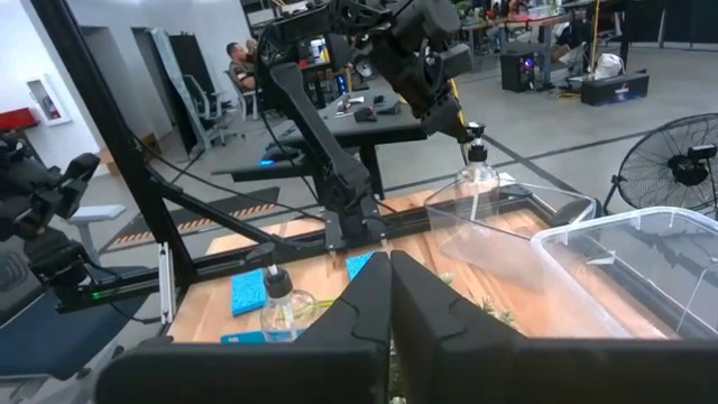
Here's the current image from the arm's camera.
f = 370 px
Question: Is the gap between the fingertips and the black pump cap at (277, 282) smaller than 20 cm?
A: No
B: Yes
Answer: A

